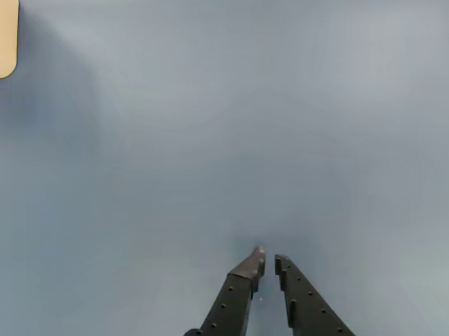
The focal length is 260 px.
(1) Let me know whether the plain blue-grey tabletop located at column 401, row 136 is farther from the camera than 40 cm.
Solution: No.
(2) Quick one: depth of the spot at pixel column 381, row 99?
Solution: 16.9 cm.
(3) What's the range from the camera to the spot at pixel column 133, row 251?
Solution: 17.6 cm.
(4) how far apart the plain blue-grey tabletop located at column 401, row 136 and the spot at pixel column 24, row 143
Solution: 26.8 cm.
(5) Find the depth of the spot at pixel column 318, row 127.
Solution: 17.2 cm.
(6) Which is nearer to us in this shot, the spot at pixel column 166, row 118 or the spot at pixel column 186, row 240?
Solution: The spot at pixel column 186, row 240.
